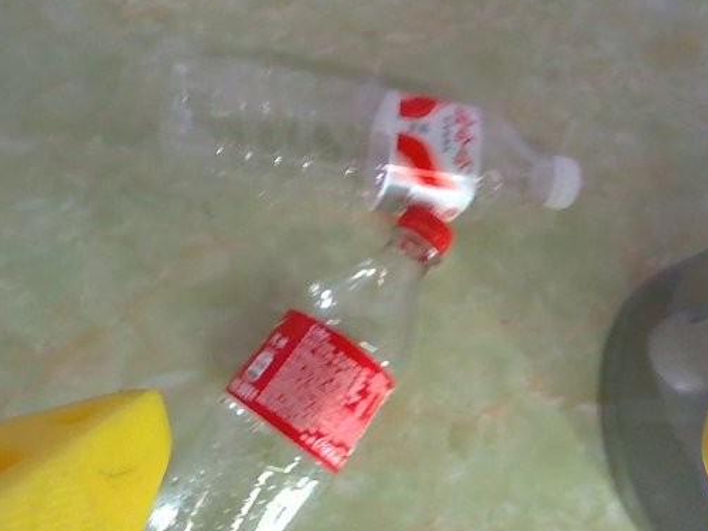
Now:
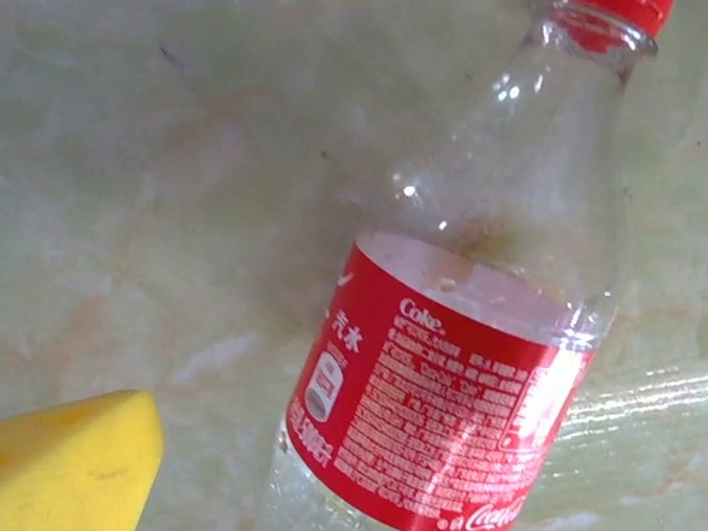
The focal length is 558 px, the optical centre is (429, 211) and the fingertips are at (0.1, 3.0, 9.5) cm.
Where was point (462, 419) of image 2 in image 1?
[327, 382]
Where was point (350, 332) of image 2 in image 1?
[281, 339]
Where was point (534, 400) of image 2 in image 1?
[361, 385]
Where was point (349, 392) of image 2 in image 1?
[274, 366]
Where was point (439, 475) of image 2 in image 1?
[309, 408]
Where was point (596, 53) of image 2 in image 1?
[416, 254]
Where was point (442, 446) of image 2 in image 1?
[314, 394]
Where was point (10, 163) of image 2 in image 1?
[91, 238]
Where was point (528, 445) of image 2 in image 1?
[353, 412]
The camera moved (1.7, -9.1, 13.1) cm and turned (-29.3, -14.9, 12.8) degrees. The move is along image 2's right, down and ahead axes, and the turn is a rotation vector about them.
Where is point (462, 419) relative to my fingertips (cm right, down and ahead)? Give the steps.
Same point in image 1: (327, 382)
Lens distortion: small
Corrected for the turn = (327, 382) rotated by (29.3, 14.9, -12.8) degrees = (483, 92)
Parallax in y = 92 - 419 = -327 px
Pixels from centre = 92 - 211 = -119 px
Depth = (focal length * move down - pixels from centre * move ahead) / parallax = (558 * (-9.1) - (-119) * 13.1) / (-327) = (-5077.8 - (-1558.9)) / (-327) = -3518.9 / (-327) = 10.8 cm
Right of the camera = (x - centre x) * depth / focal length = (462 - 429) * 10.8 / 558 = 0.6 cm
Down from the camera = (y - centre y) * depth / focal length = (419 - 211) * 10.8 / 558 = 4.0 cm
Offset = (right, down, depth) - fingertips = (0.6, 4.0, 10.8) - (0.1, 3.0, 9.5) = (0.5, 1.0, 1.3) cm
Between the fingers? maybe
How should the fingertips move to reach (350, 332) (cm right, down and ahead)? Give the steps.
Same point in image 1: (281, 339)
Lens distortion: small
Corrected for the turn = (281, 339) rotated by (29.3, 14.9, -12.8) degrees = (430, 61)
Parallax in y = 61 - 332 = -271 px
Pixels from centre = 61 - 211 = -150 px
Depth = (focal length * move down - pixels from centre * move ahead) / parallax = (558 * (-9.1) - (-150) * 13.1) / (-271) = (-5077.8 - (-1965)) / (-271) = -3112.8 / (-271) = 11.5 cm
Right of the camera = (x - centre x) * depth / focal length = (350 - 429) * 11.5 / 558 = -1.6 cm
Down from the camera = (y - centre y) * depth / focal length = (332 - 211) * 11.5 / 558 = 2.5 cm
Offset = (right, down, depth) - fingertips = (-1.6, 2.5, 11.5) - (0.1, 3.0, 9.5) = (-1.7, -0.5, 2.0) cm
Between the fingers? no
